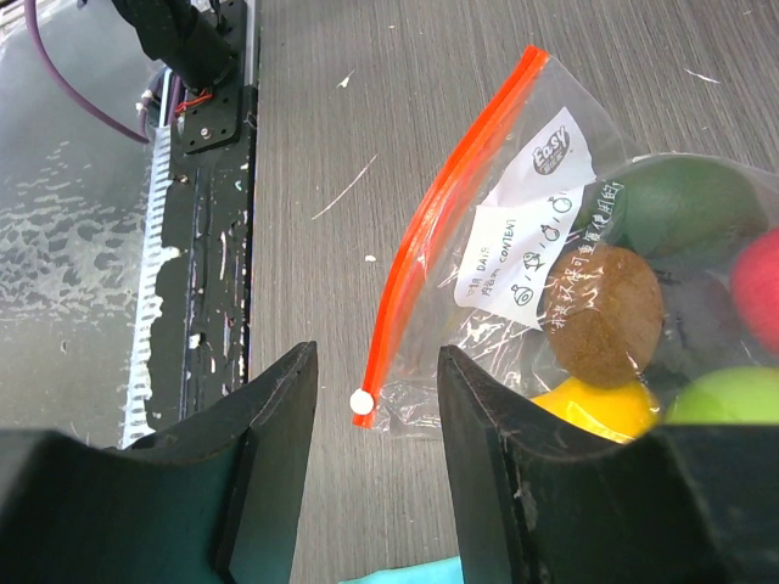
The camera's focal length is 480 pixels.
- If you cropped rows off the top of the photo one at a time, which of the fake food seen at <601, 304> or the white slider seen at <363, 399> would disappear first?
- The fake food.
- Suppose the fake food seen at <601, 304> was accidentally set down in the white slider seen at <363, 399>'s spot. To return it, should it go left or right in this view?
- Right.
- If the box drawn around the white slider seen at <363, 399> is expanded until it covers the fake food seen at <601, 304> too, which vertical edge of the box stays where it was, the right or left one?
- Left.
- With pixel rows counted downward from the top edge, which has the larger row number, the white slider seen at <363, 399> or the fake food seen at <601, 304>?
- The white slider.
